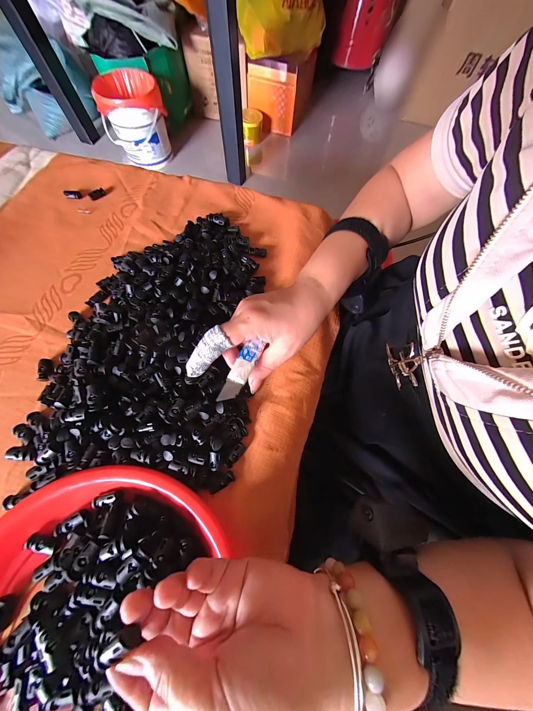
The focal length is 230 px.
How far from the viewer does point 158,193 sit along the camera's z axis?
1.303 feet

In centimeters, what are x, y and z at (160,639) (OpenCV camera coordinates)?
(-6.4, 17.1, 13.6)

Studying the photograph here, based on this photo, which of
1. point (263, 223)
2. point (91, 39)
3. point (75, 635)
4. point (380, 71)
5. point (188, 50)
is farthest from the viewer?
point (380, 71)

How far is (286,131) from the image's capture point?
131.2 cm

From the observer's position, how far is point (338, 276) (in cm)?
22.9

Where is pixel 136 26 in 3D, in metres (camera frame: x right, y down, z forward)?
(-0.540, -1.371, 0.942)

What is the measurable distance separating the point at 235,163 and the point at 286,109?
0.457m

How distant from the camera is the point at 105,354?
25.6 cm

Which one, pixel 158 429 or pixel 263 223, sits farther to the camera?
pixel 263 223

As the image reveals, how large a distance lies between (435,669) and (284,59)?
6.471 ft

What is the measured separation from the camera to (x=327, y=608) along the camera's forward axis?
14.0 cm

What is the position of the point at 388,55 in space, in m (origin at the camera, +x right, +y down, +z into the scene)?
(0.793, -1.944, 1.463)

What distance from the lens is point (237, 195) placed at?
403 mm

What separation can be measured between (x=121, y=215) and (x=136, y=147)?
108.1cm

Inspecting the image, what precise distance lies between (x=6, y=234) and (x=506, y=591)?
2.361ft

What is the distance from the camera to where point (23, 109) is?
48.39 inches

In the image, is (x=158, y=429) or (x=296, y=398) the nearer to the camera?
(x=158, y=429)

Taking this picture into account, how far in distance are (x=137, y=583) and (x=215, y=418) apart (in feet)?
0.471

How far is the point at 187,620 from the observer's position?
0.153 m

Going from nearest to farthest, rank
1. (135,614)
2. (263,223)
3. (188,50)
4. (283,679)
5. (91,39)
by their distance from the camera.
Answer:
(283,679) < (135,614) < (263,223) < (91,39) < (188,50)

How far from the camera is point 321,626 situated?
13.1cm

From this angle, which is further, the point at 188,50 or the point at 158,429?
the point at 188,50

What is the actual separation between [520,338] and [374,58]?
7.896ft
